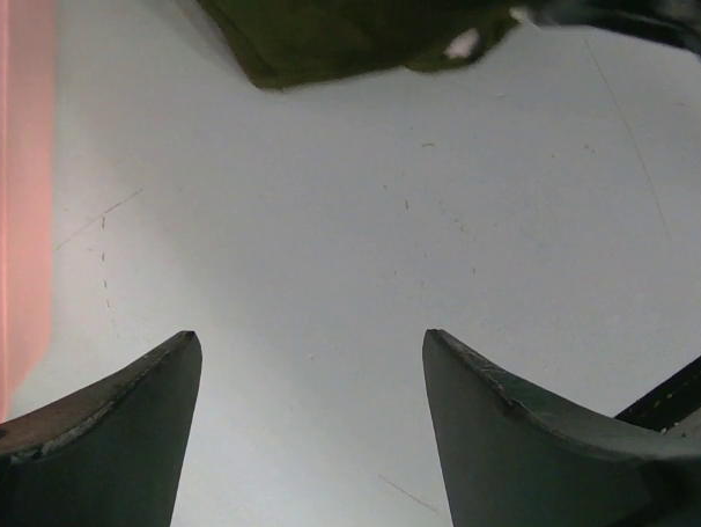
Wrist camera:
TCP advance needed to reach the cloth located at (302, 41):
19.1 cm
